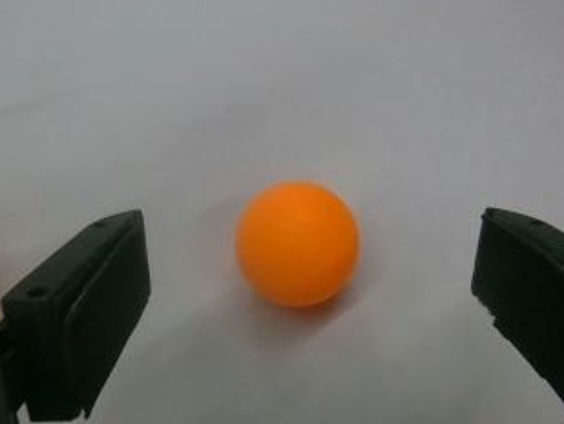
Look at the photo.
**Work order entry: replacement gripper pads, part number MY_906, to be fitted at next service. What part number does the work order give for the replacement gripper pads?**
MY_906

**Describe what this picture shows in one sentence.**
A plain orange ball rests on a pale grey-white surface between the two dark fingers of an open gripper.

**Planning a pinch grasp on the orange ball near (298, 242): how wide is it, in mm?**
38

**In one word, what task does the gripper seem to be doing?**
Grasping

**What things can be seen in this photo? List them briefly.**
Orange ball, two dark gripper fingers, pale surface

